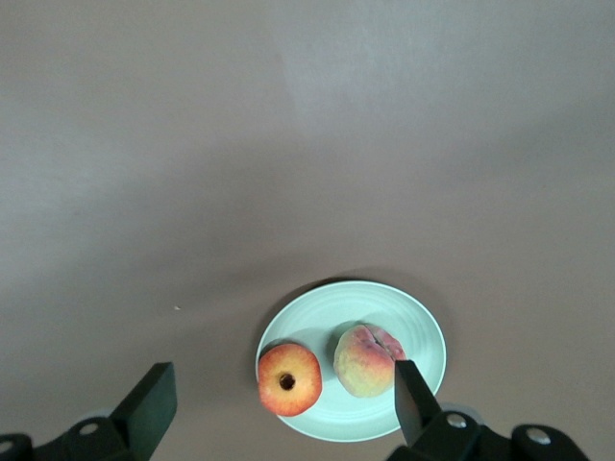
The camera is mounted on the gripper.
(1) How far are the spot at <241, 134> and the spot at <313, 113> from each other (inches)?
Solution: The distance is about 3.0 inches.
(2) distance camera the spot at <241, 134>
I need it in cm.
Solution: 38.0 centimeters from the camera.
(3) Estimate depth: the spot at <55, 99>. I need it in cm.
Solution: 36.4 centimeters, roughly.
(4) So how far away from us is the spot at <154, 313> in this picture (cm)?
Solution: The depth is 43.9 centimeters.
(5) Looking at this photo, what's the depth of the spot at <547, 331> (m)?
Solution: 0.461 meters or so.
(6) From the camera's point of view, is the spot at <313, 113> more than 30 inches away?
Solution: No.
